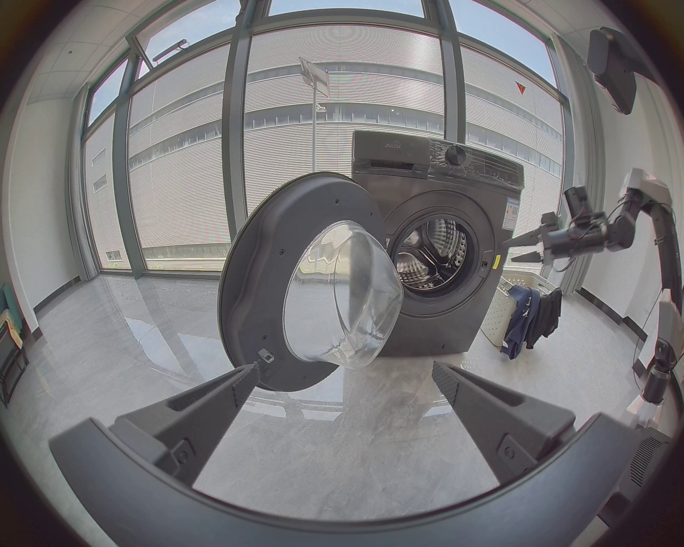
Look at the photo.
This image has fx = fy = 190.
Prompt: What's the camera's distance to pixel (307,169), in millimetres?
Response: 1133 millimetres

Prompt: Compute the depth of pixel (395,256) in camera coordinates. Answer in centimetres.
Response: 57.2 centimetres

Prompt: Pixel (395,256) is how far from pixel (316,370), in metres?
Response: 0.402 metres

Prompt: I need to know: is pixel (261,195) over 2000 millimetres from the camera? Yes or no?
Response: No

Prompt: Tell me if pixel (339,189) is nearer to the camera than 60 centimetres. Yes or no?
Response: Yes

